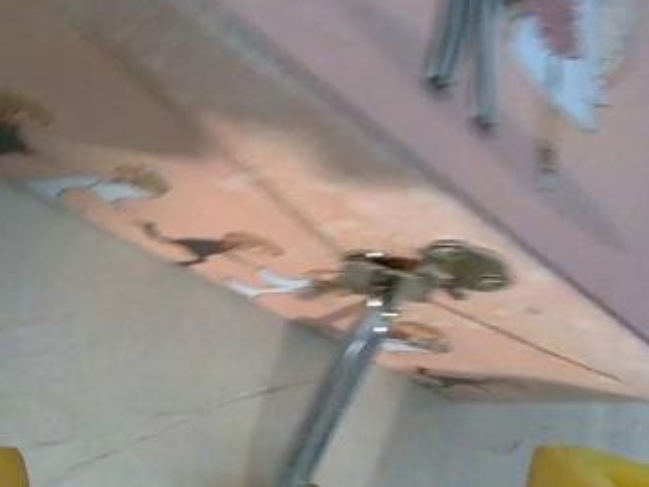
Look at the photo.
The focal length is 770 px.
The camera sees the spot at column 605, row 213 at a depth of 17.8 centimetres.
The camera sees the spot at column 100, row 139 at a depth of 13.4 centimetres.
The camera sees the spot at column 293, row 172 at a depth of 13.3 centimetres.
The camera sees the spot at column 55, row 154 at a depth of 14.4 centimetres.
The camera sees the spot at column 630, row 186 at a depth of 19.1 centimetres.
